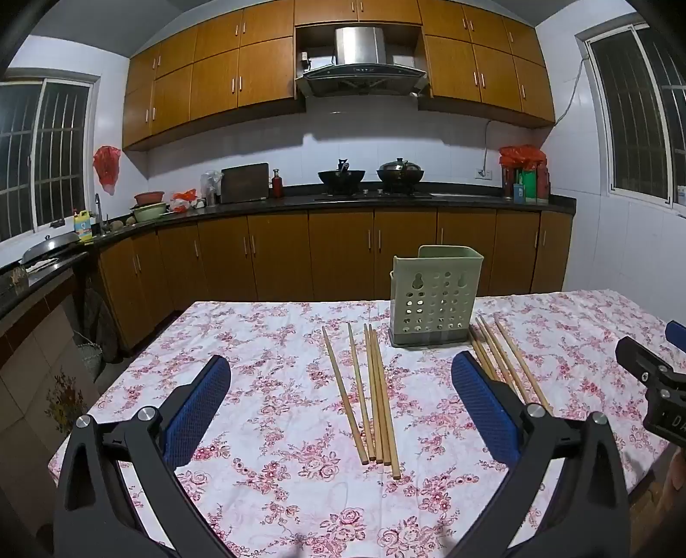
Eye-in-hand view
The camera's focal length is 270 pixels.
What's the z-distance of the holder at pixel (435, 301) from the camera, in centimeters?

about 37.2 cm

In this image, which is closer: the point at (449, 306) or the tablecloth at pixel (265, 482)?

the tablecloth at pixel (265, 482)

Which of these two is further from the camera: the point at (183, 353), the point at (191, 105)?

the point at (191, 105)

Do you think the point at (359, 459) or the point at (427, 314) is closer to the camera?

the point at (359, 459)

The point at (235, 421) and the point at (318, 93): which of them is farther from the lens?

the point at (318, 93)

